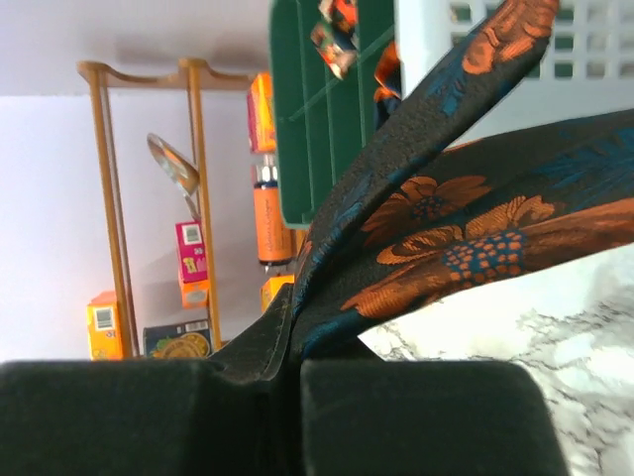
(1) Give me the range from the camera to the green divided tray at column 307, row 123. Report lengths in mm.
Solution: Looks like 379 mm.
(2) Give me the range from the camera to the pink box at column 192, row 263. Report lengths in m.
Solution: 0.615 m, roughly.
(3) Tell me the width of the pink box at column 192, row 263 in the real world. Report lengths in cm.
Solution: Maybe 4.3 cm.
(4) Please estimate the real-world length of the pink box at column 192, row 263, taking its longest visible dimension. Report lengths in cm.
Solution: Probably 10.0 cm.
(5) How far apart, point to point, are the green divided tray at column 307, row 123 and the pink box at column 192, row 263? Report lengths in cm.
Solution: approx 33.7 cm
